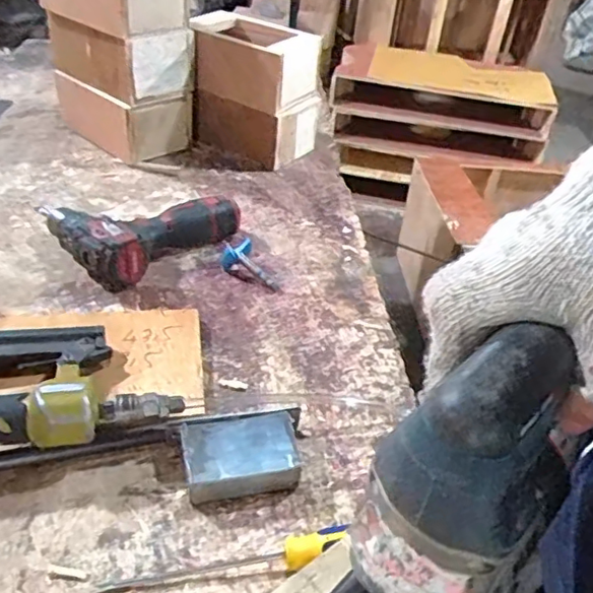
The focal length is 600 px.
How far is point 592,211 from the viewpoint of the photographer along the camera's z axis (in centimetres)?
24.0

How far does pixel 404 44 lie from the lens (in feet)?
7.799

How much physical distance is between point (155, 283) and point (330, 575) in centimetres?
41.6

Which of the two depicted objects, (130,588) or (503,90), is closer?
(130,588)

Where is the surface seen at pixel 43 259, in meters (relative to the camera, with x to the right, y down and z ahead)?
(-0.292, -0.043, 0.694)

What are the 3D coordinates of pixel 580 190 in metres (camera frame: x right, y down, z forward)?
(0.118, -0.044, 0.250)

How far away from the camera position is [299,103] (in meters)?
0.894

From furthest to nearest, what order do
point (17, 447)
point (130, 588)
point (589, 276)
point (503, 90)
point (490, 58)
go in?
1. point (490, 58)
2. point (503, 90)
3. point (17, 447)
4. point (130, 588)
5. point (589, 276)

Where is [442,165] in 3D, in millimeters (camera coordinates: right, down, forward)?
(448, -404, 1848)

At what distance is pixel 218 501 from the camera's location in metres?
0.472

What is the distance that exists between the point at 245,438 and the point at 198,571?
0.342ft

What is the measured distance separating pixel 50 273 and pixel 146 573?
37.7 centimetres

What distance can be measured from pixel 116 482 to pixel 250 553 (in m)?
0.122

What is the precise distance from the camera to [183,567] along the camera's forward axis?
43.0cm

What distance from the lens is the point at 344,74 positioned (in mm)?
2109

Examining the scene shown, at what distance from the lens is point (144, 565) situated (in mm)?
428

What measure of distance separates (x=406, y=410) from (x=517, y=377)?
0.368 m

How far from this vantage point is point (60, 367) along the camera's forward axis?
1.658 feet

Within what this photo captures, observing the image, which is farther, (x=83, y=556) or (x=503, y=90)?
(x=503, y=90)

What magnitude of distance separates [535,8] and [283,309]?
7.421 feet

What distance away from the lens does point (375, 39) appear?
2.236m

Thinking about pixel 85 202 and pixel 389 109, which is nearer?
pixel 85 202

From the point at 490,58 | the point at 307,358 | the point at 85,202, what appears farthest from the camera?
the point at 490,58
